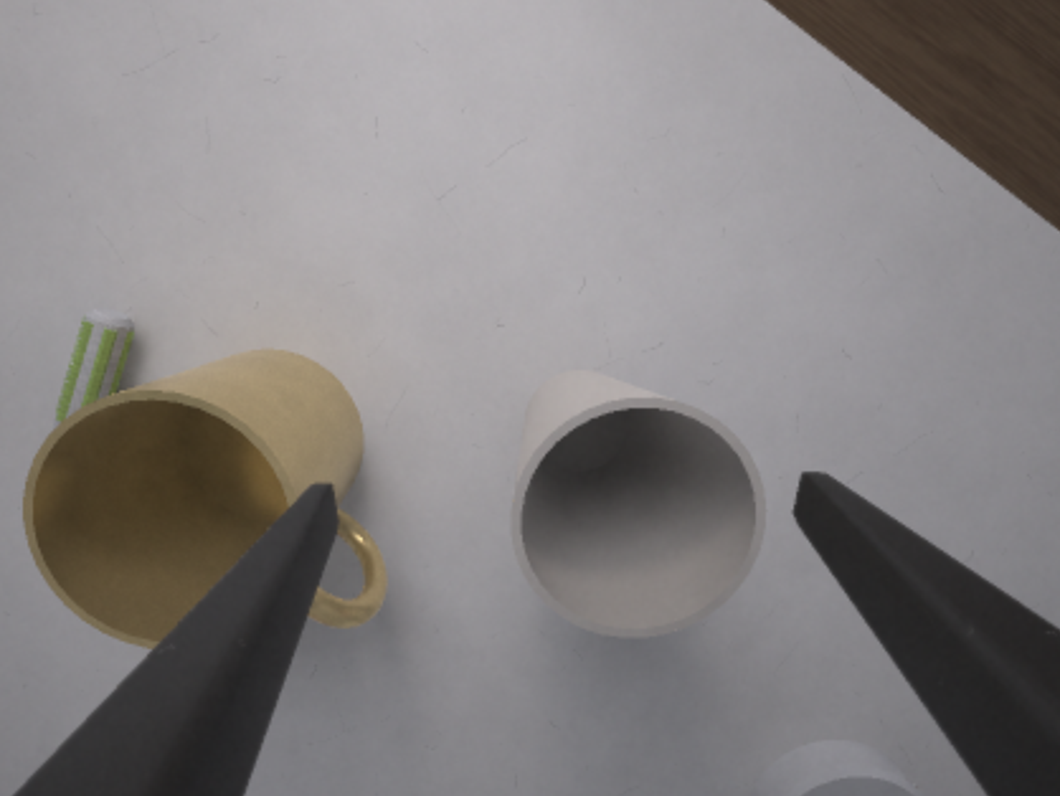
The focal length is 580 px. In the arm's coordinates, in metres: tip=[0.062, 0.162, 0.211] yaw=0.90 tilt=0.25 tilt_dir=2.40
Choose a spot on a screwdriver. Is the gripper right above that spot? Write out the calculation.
Screwdriver: pixel (95, 361)
Where the gripper would land: (513, 350)
Error right in the image ≈ -0.185 m
Error up in the image ≈ 0.003 m
Image right, in the arm's axes = (cos(yaw), sin(yaw)) = (cos(0.90), sin(0.90)) = (0.622, 0.783)
Image up, in the arm's axes = (-sin(yaw), cos(yaw)) = (-0.783, 0.622)
Move = error right × image right + error up × image up = -0.185 × (0.622, 0.783) + 0.003 × (-0.783, 0.622) = (-0.117, -0.143) m
Target = tip + move = (0.062, 0.162) + (-0.117, -0.143) = (-0.055, 0.019) m
Length of the move = √((-0.117)² + (-0.143)²) = 0.185 m
Lined up (within 0.02 m)? 0.185 ≥ 0.02, so no
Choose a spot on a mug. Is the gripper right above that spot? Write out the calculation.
Mug: pixel (191, 490)
Where the gripper would land: (513, 350)
Error right in the image ≈ -0.153 m
Error up in the image ≈ -0.060 m
Image right, in the arm's axes = (cos(yaw), sin(yaw)) = (cos(0.90), sin(0.90)) = (0.622, 0.783)
Image up, in the arm's axes = (-sin(yaw), cos(yaw)) = (-0.783, 0.622)
Move = error right × image right + error up × image up = -0.153 × (0.622, 0.783) + (-0.060) × (-0.783, 0.622) = (-0.048, -0.157) m
Target = tip + move = (0.062, 0.162) + (-0.048, -0.157) = (0.014, 0.005) m
Length of the move = √((-0.048)² + (-0.157)²) = 0.164 m
Lined up (within 0.02 m)? 0.164 ≥ 0.02, so no
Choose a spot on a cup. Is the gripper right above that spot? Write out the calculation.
Cup: pixel (632, 508)
Where the gripper would land: (513, 350)
Error right in the image ≈ 0.045 m
Error up in the image ≈ -0.059 m
Image right, in the arm's axes = (cos(yaw), sin(yaw)) = (cos(0.90), sin(0.90)) = (0.622, 0.783)
Image up, in the arm's axes = (-sin(yaw), cos(yaw)) = (-0.783, 0.622)
Move = error right × image right + error up × image up = 0.045 × (0.622, 0.783) + (-0.059) × (-0.783, 0.622) = (0.074, -0.001) m
Target = tip + move = (0.062, 0.162) + (0.074, -0.001) = (0.136, 0.161) m
Length of the move = √(0.074² + (-0.001)²) = 0.074 m
Lined up (within 0.02 m)? 0.074 ≥ 0.02, so no
